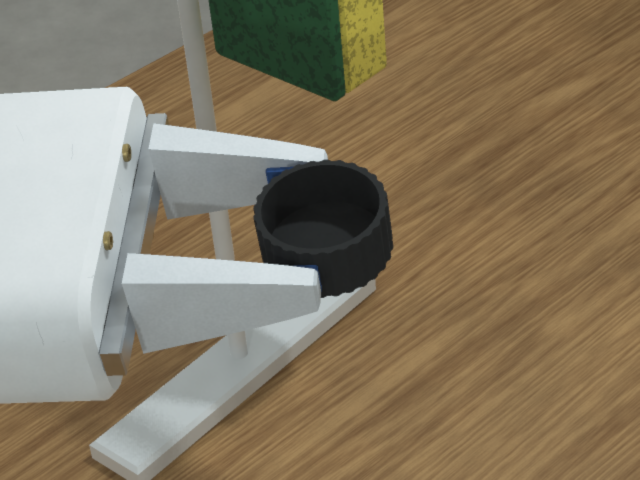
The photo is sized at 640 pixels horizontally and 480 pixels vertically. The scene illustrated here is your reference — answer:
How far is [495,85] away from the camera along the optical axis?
90.4 centimetres

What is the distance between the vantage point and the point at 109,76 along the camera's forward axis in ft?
7.308

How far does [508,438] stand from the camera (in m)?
0.685

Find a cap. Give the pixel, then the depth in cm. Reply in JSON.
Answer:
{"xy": [326, 223], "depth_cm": 44.2}

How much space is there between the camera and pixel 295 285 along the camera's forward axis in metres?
0.410

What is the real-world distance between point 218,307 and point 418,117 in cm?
48.4

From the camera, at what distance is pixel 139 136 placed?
18.05 inches

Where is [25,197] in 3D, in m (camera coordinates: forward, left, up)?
(0.424, 0.078, 0.011)

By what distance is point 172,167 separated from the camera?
447mm

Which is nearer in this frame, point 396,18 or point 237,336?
point 237,336

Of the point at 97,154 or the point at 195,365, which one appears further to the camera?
the point at 195,365

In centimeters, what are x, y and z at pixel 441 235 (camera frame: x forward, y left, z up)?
(80.0, -6.1, 0.2)

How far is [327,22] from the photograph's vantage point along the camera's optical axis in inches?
22.18

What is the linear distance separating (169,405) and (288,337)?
66 mm

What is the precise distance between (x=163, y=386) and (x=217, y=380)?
0.079 feet

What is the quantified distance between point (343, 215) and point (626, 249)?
366mm

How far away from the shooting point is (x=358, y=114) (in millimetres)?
892
